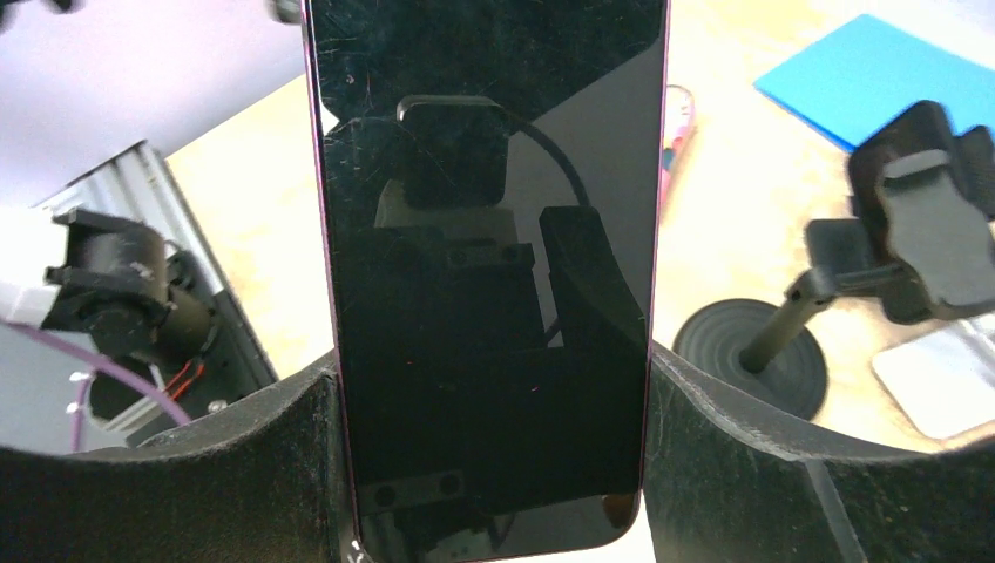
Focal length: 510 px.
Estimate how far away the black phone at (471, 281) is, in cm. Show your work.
Real size ~ 6.9 cm
Edge pixels: (330, 281), (652, 281)
Size in the image = 652 - 330 = 322 px
Depth = focal length * real size / size in the image = 510 * 6.9 / 322 = 10.9 cm
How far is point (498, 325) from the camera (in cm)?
10.9
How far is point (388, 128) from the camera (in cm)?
9.8
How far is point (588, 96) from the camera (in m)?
0.10
